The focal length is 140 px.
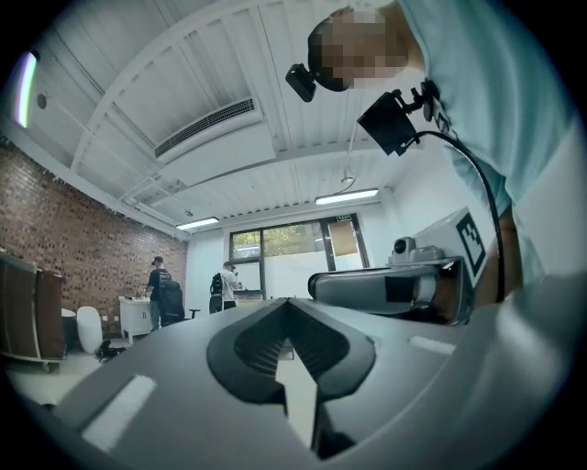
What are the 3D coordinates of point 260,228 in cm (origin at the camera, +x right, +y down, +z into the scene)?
(-87.9, -11.6, 382.1)

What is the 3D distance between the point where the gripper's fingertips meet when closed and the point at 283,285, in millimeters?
3443

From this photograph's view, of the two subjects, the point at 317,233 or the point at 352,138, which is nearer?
the point at 352,138

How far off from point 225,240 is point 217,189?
166.4 cm

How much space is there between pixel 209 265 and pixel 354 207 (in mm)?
4255

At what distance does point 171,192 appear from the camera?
83.78 inches

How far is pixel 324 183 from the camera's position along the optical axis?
2.680 meters

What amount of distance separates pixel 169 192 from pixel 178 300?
2.053 metres

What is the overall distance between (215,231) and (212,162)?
2745mm

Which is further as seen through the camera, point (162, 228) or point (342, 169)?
point (162, 228)

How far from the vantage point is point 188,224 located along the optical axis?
9.095 ft

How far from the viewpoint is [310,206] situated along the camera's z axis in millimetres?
3357

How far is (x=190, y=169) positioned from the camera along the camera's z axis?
5.030 feet

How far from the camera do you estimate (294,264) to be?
3.413 meters

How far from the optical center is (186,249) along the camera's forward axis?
145.73 inches

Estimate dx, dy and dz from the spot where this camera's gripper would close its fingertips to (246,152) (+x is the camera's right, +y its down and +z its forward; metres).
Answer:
(-0.550, -1.011, 1.383)

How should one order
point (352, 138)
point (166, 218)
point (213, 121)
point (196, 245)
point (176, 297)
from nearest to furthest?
point (213, 121), point (352, 138), point (176, 297), point (166, 218), point (196, 245)

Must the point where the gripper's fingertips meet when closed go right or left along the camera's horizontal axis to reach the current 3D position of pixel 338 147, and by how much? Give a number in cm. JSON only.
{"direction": "right", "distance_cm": 68.8}

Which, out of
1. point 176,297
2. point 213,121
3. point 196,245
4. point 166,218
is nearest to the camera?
point 213,121

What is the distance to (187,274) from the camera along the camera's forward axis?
3.485m

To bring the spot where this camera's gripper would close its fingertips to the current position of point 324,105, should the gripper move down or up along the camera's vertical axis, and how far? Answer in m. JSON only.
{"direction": "up", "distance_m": 1.562}

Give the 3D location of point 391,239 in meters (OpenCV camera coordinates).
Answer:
(2.409, 0.167, 2.922)

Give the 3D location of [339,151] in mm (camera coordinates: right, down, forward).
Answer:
(694, -1153, 1764)

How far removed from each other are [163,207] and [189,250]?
158.7 centimetres

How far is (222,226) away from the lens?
3.649 meters

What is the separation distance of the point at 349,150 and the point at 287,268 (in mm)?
2846

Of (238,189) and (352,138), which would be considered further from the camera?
(238,189)
